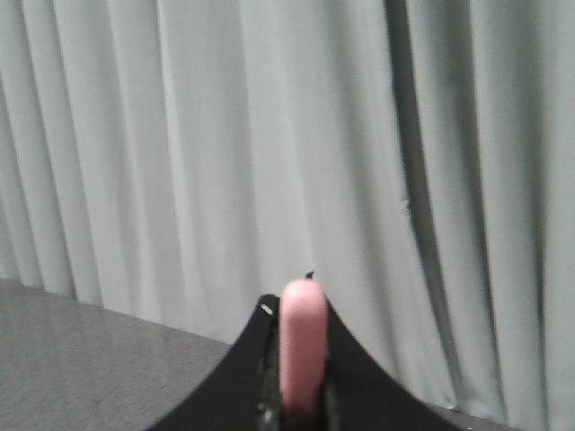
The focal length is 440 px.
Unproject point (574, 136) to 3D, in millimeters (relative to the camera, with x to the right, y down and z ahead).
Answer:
(320, -76, 493)

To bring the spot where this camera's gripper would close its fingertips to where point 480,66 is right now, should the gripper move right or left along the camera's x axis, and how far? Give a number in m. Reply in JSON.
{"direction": "right", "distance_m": 0.222}

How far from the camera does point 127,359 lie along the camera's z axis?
83.3 cm

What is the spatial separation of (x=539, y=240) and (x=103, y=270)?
88.8cm

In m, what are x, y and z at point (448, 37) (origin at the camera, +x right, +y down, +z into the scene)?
(0.198, -0.203, 0.540)

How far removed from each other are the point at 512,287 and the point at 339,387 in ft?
1.86

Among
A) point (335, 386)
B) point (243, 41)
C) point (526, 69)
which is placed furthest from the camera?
point (243, 41)

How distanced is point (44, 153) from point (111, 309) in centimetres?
40.5

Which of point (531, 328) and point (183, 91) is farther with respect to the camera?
point (183, 91)

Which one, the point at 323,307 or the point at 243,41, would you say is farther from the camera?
the point at 243,41

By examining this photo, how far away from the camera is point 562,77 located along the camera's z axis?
48.8 centimetres

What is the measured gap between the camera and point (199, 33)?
72.5 cm

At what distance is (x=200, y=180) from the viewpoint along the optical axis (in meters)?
0.79

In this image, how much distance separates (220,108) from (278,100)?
11.2cm

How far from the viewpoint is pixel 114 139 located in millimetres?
920

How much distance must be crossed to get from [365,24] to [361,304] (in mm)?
400

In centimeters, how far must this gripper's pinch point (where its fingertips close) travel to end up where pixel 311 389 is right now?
3.6

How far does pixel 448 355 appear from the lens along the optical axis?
62.2cm

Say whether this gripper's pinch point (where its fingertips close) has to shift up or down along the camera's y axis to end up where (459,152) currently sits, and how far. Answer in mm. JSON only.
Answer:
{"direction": "up", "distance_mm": 98}

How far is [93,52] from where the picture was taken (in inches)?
34.56

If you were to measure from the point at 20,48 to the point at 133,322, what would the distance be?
671 millimetres

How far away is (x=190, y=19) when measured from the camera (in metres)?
0.72

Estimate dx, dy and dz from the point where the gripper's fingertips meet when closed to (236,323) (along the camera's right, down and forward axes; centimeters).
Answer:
(-9.3, 19.2, 71.9)

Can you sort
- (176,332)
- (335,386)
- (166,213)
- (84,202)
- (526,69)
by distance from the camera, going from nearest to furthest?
1. (335,386)
2. (526,69)
3. (166,213)
4. (176,332)
5. (84,202)

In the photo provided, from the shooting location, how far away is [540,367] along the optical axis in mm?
570

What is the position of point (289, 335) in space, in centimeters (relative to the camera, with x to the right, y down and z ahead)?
(0.1, 2.3, 8.0)

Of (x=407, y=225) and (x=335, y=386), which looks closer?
(x=335, y=386)
